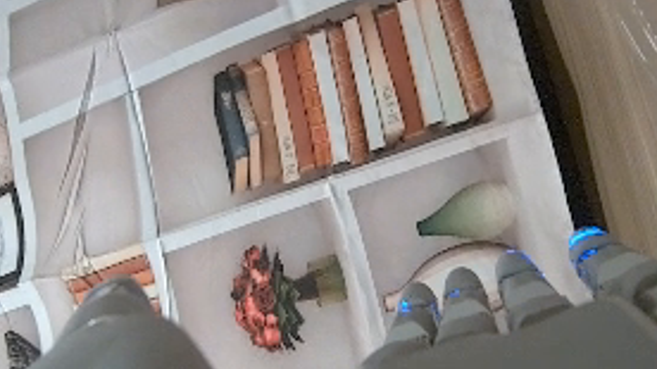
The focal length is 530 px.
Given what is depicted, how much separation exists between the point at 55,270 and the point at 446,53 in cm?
45.2

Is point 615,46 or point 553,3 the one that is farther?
point 553,3

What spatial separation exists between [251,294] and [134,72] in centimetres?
25.8

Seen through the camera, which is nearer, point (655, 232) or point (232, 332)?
point (655, 232)

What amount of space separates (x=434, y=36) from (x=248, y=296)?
0.286 meters

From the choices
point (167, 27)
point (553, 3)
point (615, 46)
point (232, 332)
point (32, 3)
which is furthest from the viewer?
point (32, 3)

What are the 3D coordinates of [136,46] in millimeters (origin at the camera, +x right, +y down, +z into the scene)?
(-210, -138, 575)

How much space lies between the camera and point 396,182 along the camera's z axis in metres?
0.480

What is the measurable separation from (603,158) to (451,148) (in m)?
0.118

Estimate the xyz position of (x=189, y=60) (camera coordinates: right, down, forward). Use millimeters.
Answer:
(-148, -119, 558)

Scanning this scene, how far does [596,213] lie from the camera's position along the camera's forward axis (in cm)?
46.0

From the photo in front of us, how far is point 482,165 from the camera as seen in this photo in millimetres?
461

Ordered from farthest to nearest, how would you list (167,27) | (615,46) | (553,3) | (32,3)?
(32,3), (167,27), (553,3), (615,46)

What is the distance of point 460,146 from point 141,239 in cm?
32.8

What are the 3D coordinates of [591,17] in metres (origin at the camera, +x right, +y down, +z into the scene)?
(0.182, -0.106, 0.376)

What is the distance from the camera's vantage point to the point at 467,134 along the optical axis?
461mm

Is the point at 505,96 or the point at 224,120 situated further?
the point at 224,120

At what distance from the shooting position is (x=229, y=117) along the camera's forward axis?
0.538 meters

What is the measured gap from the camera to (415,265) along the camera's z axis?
0.478m

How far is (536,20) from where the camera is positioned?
0.485 m

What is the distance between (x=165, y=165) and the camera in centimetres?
54.8

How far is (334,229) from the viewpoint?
0.495 metres

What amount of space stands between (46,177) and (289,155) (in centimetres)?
28.8
